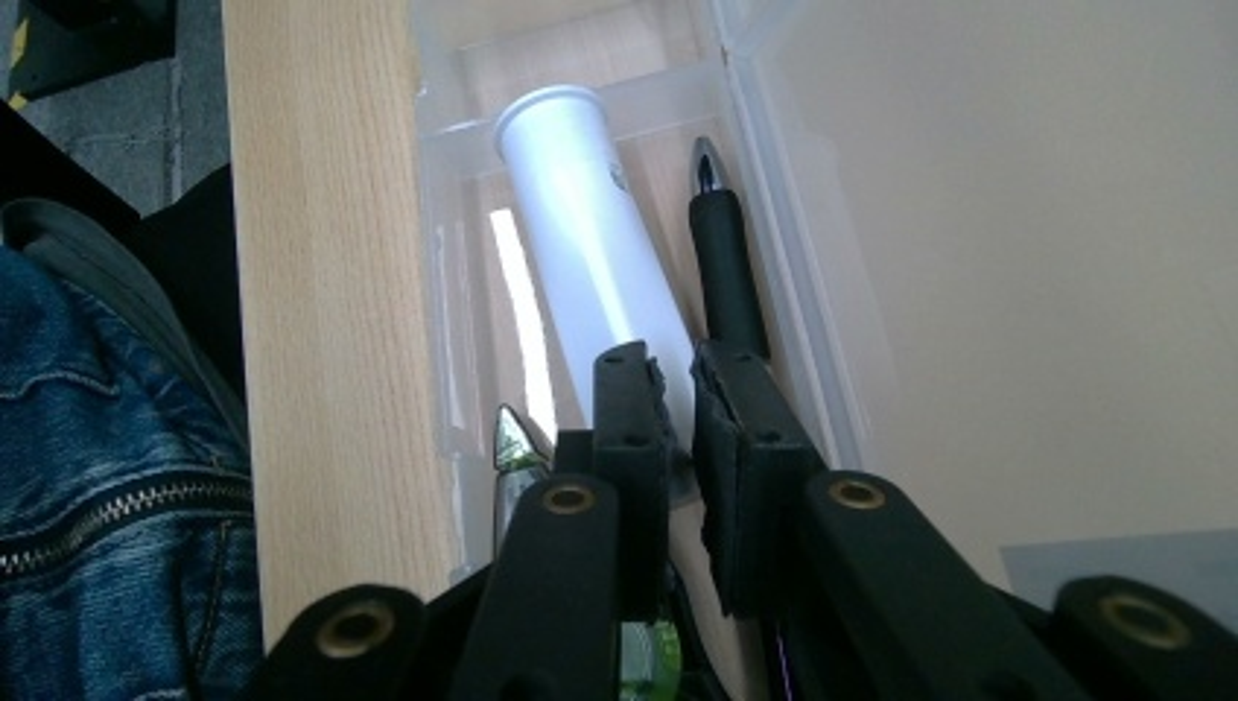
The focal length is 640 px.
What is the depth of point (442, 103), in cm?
16.9
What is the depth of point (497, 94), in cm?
16.7
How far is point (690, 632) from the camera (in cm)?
10.1
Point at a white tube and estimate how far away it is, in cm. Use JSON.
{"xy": [591, 243], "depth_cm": 11.7}
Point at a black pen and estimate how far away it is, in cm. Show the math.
Pixel: (725, 270)
Edges: (699, 258), (744, 248)
Size in the image = sqrt((744 - 699)^2 + (258 - 248)^2) = 46 px
Physical size ≈ 1.0 cm
Depth = focal length * physical size / size in the image = 640 * 1.0 / 46 = 13.9 cm
